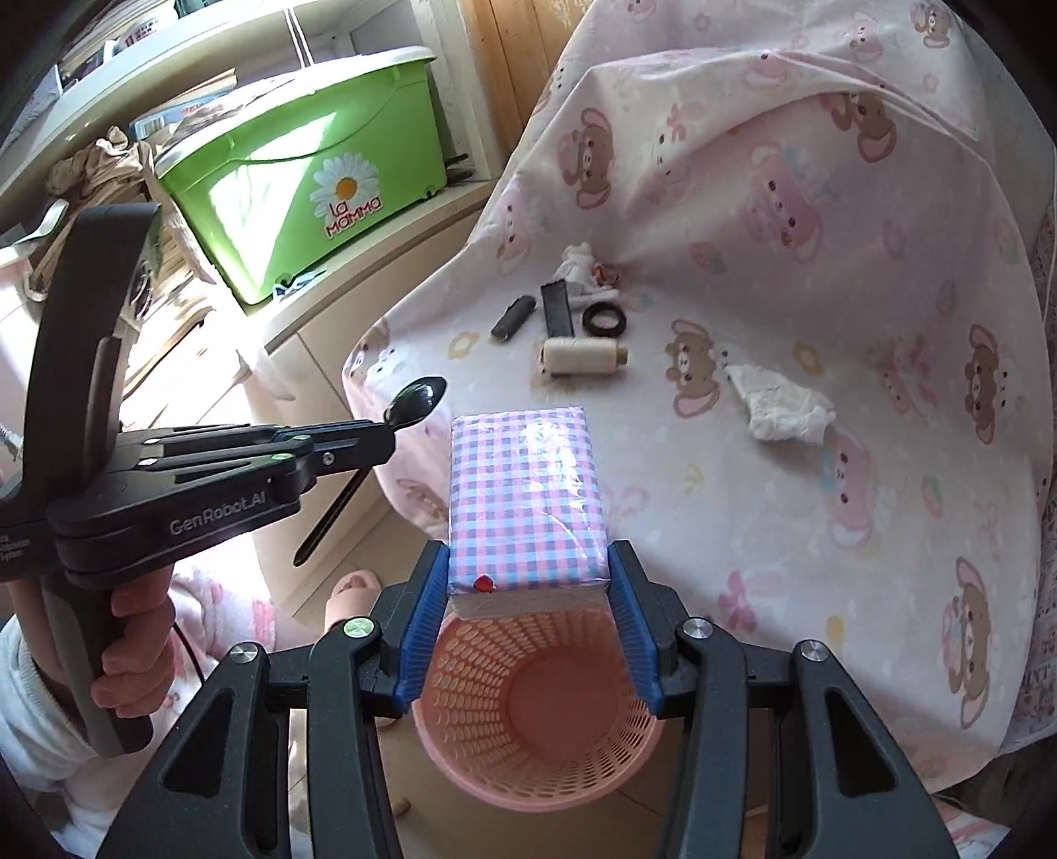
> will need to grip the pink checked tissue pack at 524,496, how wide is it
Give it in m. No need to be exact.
About 0.05 metres.
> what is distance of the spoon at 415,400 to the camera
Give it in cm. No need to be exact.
About 19 centimetres.
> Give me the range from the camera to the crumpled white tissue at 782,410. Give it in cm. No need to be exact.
About 19 centimetres.
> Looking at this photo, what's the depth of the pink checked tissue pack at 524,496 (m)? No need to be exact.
About 0.13 metres.
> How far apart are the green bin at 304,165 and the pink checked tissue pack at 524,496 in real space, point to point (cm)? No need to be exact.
About 54 centimetres.
